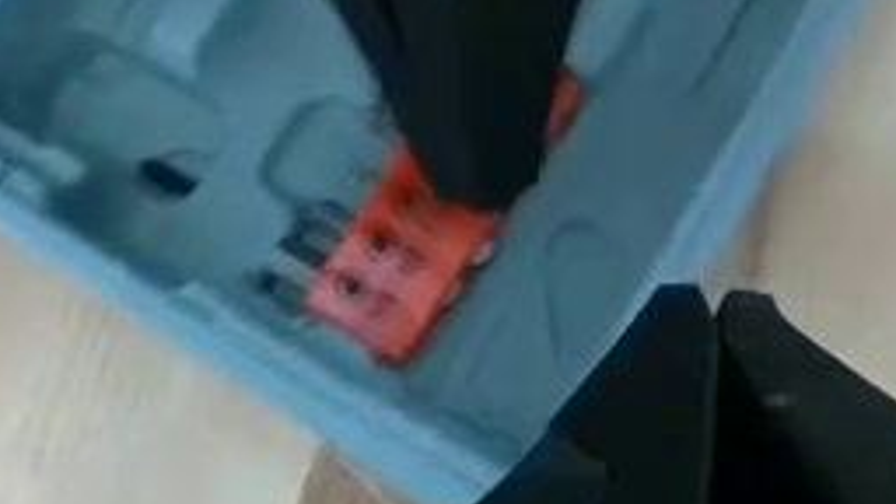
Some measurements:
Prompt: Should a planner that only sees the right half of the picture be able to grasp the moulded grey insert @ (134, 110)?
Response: no

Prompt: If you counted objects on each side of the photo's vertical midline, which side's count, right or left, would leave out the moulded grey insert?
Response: right

